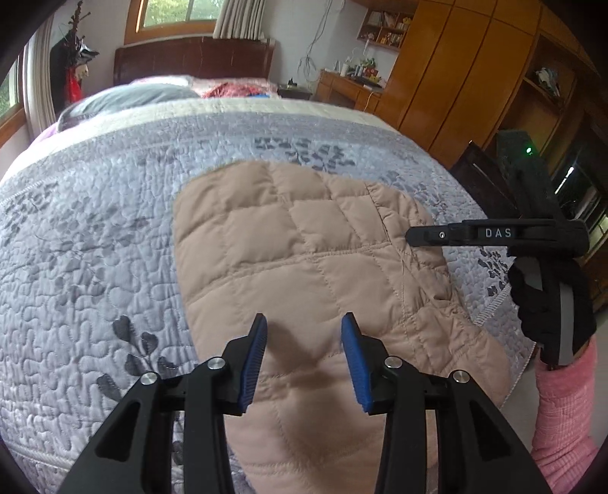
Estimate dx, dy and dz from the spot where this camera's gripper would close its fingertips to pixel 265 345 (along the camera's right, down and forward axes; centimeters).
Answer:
(-2.1, 1.5, -0.5)

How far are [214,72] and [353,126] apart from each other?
220.8 cm

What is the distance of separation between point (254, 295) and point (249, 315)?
13mm

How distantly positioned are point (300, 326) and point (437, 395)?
0.09m

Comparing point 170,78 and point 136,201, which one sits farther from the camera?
point 170,78

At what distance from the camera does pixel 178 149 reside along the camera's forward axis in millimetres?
345

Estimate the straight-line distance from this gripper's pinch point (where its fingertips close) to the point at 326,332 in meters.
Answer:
0.02

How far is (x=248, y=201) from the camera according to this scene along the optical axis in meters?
0.18

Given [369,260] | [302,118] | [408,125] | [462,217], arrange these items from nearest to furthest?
[369,260], [462,217], [302,118], [408,125]

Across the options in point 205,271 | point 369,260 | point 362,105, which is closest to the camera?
point 205,271

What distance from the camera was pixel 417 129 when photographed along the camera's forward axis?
1501 millimetres

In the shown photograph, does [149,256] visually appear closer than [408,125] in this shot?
Yes

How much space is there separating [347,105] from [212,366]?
2705 mm

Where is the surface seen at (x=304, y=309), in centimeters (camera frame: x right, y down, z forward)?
(0.1, 3.1, 14.1)

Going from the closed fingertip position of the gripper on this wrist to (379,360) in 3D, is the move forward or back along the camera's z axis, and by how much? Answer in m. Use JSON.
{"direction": "back", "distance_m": 0.049}

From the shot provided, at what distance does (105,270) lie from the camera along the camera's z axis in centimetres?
18.6

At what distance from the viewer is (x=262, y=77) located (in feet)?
6.56

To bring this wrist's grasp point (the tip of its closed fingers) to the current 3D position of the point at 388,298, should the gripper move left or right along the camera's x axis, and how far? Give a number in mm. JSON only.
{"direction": "right", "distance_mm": 62}

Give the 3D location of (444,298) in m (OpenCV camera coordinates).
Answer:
(0.126, 0.035, 0.180)

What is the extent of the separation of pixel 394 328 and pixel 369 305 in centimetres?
2.5

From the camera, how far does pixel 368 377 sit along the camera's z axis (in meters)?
0.07

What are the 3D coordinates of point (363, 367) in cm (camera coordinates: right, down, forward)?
(2.3, 4.1, 7.9)

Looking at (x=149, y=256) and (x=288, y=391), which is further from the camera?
(x=149, y=256)

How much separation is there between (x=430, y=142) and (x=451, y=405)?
75.28 inches

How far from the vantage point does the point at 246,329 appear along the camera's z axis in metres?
0.13

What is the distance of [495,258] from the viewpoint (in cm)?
40.3

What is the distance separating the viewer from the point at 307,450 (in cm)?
9.4
